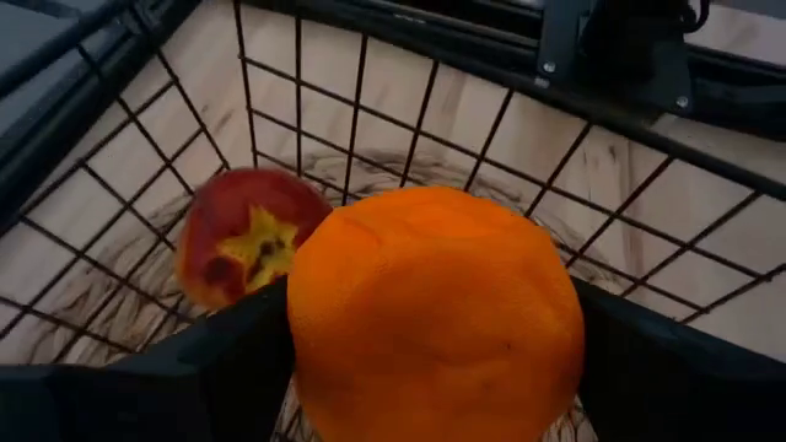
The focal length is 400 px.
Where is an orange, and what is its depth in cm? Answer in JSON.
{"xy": [437, 324], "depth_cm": 8.3}
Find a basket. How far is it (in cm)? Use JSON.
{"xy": [658, 208], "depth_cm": 28.2}
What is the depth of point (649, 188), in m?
0.29
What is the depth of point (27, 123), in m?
0.25
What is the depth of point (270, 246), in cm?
14.2
